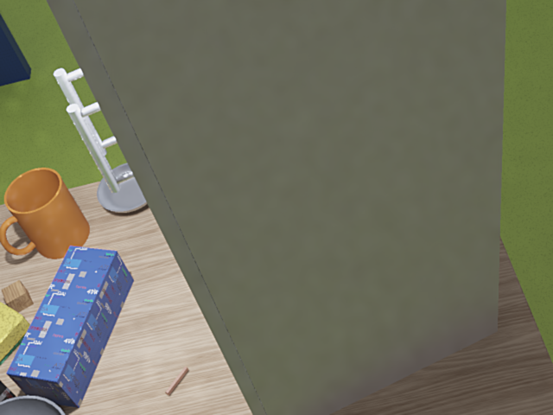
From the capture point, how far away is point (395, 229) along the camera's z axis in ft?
2.435

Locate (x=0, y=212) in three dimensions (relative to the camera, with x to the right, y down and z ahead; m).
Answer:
(-0.440, 0.008, 1.269)

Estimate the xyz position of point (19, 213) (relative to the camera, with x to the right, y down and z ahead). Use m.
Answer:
(-0.356, 0.008, 1.103)

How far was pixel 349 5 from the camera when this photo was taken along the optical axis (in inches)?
21.50

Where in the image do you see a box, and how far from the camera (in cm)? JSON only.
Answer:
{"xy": [72, 326], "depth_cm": 100.5}

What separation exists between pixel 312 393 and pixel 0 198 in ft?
5.107

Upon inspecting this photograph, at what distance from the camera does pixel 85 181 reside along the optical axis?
7.149 ft

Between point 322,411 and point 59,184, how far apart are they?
521 mm

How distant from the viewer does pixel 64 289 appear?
104.7 centimetres

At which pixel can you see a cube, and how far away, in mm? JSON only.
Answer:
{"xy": [17, 296], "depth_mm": 1112}

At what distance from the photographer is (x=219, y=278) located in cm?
69.0

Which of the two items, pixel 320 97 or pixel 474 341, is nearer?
pixel 320 97

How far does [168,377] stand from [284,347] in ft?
0.875

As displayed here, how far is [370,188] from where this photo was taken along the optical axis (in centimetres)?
68.8

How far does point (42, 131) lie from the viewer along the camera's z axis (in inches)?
92.50

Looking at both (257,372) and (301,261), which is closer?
(301,261)

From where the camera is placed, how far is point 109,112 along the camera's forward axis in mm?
537

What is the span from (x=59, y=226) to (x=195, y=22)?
2.282 ft

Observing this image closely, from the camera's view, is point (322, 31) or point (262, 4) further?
point (322, 31)
